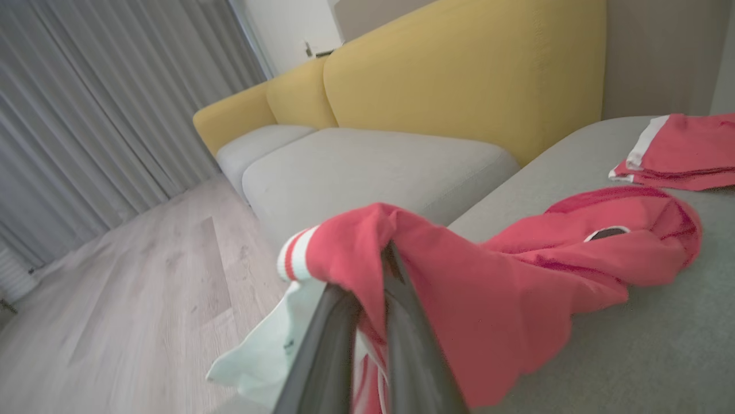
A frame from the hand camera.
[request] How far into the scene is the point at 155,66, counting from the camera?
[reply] 2.61 meters.
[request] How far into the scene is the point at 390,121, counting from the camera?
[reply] 1.10 meters.
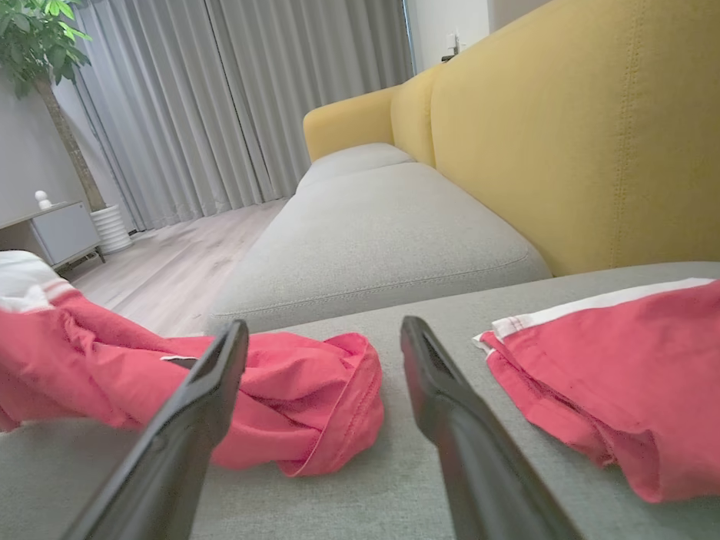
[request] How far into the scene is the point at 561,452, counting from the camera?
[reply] 0.20 meters.
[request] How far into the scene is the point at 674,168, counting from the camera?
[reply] 0.48 meters.
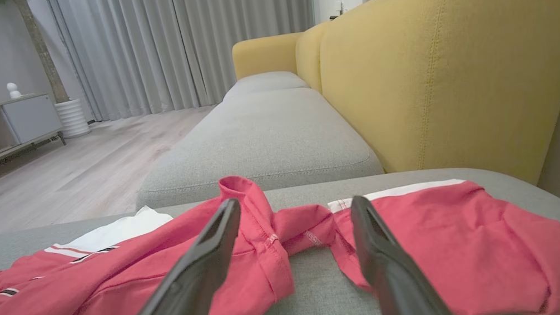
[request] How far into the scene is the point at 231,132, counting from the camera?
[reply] 0.78 meters.
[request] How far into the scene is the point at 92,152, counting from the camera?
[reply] 2.29 meters.
